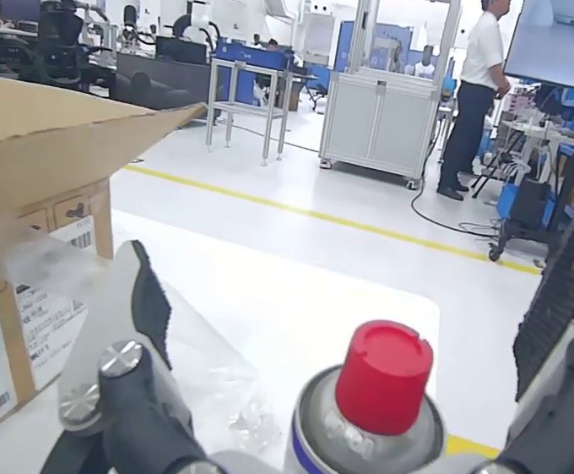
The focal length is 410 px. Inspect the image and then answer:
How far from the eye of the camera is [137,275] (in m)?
0.111

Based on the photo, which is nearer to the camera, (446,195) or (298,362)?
(298,362)

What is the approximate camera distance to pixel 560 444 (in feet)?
0.197

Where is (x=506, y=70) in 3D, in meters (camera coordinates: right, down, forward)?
(1.201, -0.937, 2.030)

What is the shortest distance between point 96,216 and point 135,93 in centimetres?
428.7

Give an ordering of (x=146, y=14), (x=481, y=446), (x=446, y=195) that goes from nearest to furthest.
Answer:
1. (x=481, y=446)
2. (x=446, y=195)
3. (x=146, y=14)

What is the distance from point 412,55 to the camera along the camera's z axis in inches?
140.17

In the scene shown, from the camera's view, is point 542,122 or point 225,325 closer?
point 225,325

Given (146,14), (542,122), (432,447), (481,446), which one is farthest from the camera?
(146,14)

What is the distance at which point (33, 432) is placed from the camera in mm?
329

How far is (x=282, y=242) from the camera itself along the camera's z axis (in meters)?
2.194

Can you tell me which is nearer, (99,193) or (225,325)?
(99,193)

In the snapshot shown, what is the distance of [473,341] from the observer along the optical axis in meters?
1.518

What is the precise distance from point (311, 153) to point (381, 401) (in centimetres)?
422.3

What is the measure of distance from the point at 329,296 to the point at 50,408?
0.284m

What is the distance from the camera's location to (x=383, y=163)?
138.37 inches

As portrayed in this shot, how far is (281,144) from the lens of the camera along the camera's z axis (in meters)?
4.008

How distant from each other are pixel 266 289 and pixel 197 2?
438.2 cm

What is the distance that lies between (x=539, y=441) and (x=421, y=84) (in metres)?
3.514

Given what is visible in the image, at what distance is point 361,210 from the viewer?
283.5 cm

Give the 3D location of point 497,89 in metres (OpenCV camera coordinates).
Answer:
(1.680, -1.209, 2.999)

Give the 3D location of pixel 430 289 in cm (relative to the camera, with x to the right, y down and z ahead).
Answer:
(66.4, 25.4, 187.7)

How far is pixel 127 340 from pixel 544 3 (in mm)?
2584
